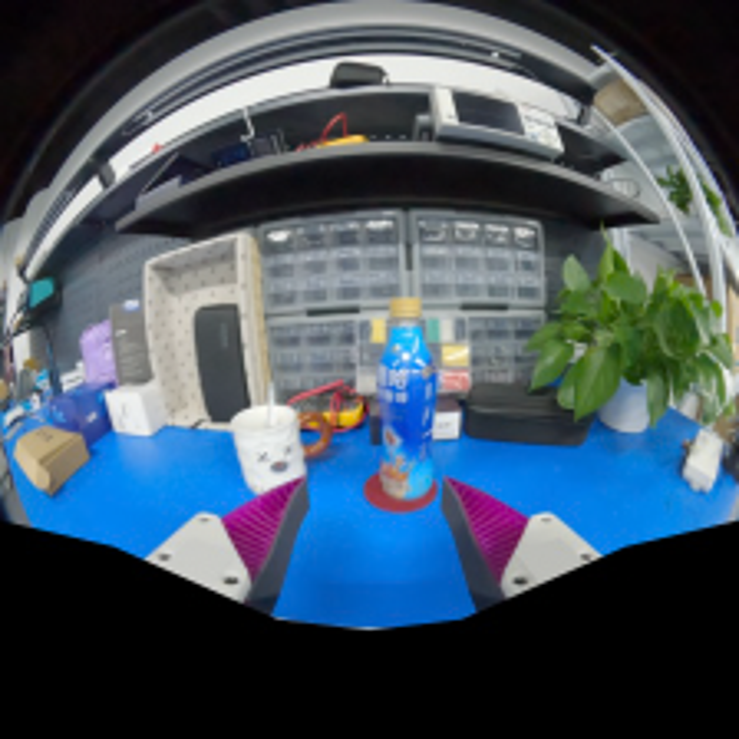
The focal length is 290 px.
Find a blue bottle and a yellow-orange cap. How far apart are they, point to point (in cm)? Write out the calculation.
Blue bottle: pixel (407, 374), depth ~ 26.5 cm
Yellow-orange cap: pixel (397, 305), depth ~ 26.6 cm
Offset across the image ~ 6.6 cm
Depth offset = 26.6 - 26.5 = 0.1 cm
Straight-line distance = sqrt(offset across the image**2 + depth offset**2) = sqrt(6.6**2 + 0.1**2) = 6.6 cm
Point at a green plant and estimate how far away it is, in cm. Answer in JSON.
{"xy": [602, 315], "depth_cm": 31.9}
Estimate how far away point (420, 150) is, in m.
0.32
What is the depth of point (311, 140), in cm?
55.2
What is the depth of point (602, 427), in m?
0.40
